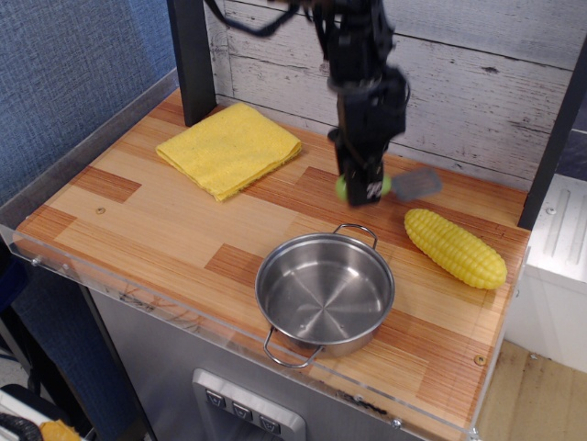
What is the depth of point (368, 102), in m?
0.413
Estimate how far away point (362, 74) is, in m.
0.396
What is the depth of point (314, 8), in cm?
37.7
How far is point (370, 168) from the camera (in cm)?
40.6
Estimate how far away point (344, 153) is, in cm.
47.5
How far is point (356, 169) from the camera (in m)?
0.433
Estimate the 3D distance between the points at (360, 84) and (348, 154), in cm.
8.5
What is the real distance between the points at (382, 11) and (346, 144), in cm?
12.2
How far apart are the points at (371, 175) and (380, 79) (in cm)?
7.0
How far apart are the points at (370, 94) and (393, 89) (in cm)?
1.8
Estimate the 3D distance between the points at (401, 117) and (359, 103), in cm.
3.7
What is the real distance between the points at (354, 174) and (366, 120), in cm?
4.2
